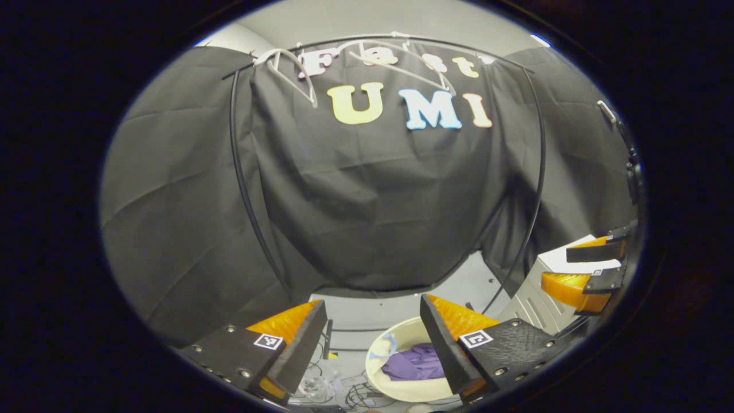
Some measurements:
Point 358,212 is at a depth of 102.7 cm.
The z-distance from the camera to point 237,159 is 39.8 cm.
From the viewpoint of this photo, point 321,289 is 120.0 cm away.
